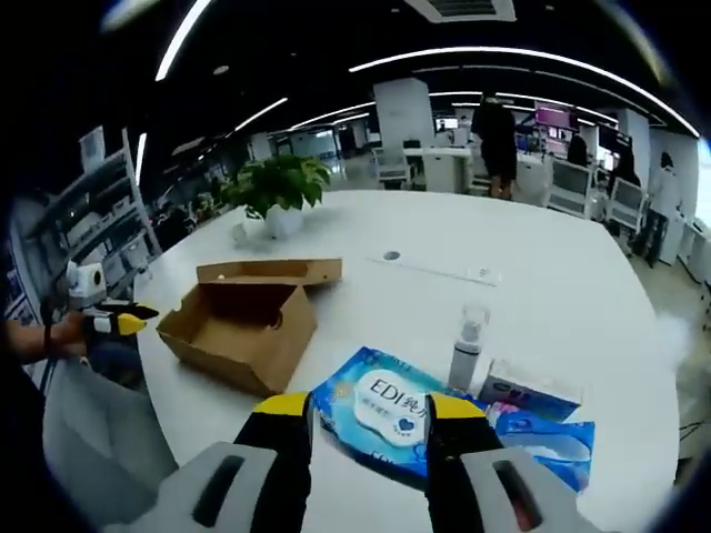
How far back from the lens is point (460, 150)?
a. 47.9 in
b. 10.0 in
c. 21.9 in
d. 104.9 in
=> d
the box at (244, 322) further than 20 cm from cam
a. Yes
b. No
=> a
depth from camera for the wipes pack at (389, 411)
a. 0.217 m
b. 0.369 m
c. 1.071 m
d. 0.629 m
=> a
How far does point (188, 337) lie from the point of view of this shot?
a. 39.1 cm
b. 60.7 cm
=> a
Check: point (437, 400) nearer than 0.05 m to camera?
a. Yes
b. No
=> b
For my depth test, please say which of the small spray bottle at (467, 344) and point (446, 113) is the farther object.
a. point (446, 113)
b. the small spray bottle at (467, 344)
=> a
